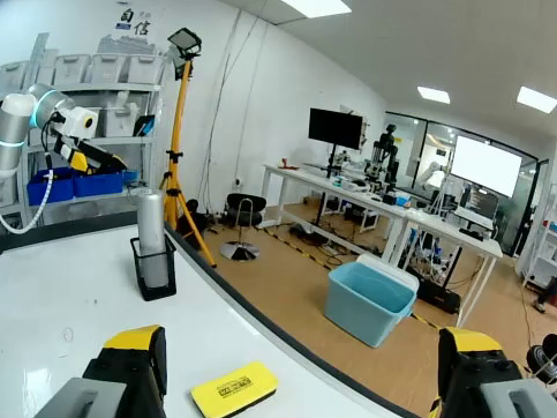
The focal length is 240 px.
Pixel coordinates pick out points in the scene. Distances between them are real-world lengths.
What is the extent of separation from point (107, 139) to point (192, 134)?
45.13 inches

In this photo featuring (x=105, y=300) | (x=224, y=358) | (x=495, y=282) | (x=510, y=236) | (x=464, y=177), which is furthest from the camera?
(x=510, y=236)

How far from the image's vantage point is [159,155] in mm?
2294

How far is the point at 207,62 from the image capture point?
2.297 metres

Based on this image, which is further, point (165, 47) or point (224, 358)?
point (165, 47)

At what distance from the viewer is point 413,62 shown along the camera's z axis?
2.737 meters

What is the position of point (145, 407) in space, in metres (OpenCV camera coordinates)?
(-0.037, 0.051, 0.041)

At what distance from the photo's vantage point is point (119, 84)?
1.349m

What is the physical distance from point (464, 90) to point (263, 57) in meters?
3.209

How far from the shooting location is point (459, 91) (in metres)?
2.922

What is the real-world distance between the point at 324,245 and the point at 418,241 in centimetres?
114.7

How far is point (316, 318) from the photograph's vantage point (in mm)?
1497

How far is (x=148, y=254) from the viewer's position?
36.5cm

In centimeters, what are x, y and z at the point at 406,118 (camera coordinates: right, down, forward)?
(296.8, -221.7, 491.9)

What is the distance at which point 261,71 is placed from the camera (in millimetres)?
2794

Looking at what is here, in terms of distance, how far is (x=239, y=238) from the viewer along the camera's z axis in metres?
2.389

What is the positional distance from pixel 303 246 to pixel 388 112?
4.567m

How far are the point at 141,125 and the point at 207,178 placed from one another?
118.6cm

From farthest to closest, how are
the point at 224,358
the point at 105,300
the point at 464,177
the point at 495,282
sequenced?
1. the point at 495,282
2. the point at 464,177
3. the point at 105,300
4. the point at 224,358

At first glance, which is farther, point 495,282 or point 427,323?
point 495,282

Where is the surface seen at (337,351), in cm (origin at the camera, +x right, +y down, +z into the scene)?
(33.0, 83.1, 121.6)

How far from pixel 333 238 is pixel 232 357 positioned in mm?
2259

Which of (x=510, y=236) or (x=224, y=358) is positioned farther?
(x=510, y=236)
